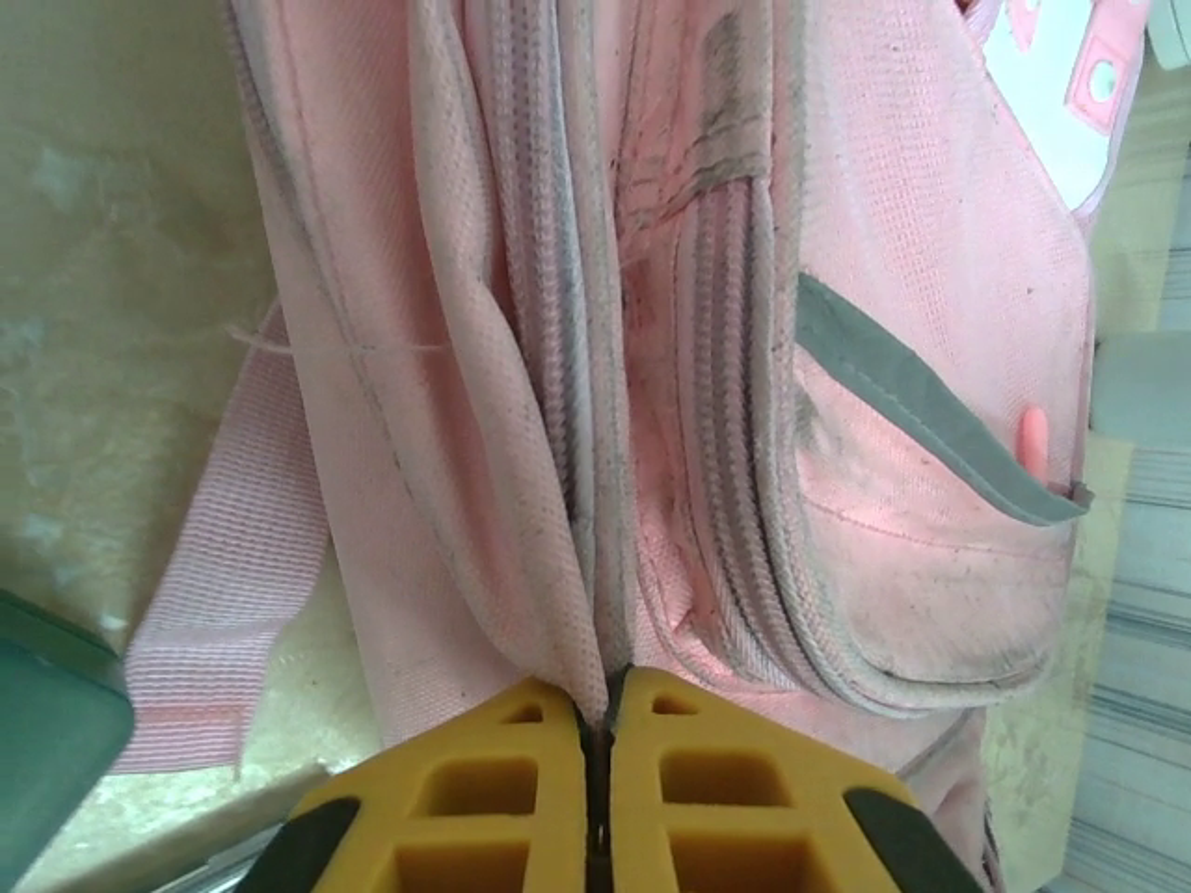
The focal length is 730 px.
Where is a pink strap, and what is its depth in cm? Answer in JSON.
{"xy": [214, 596], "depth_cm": 14.0}
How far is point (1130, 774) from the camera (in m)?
0.606
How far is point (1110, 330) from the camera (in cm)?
52.1
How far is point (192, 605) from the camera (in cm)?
13.8
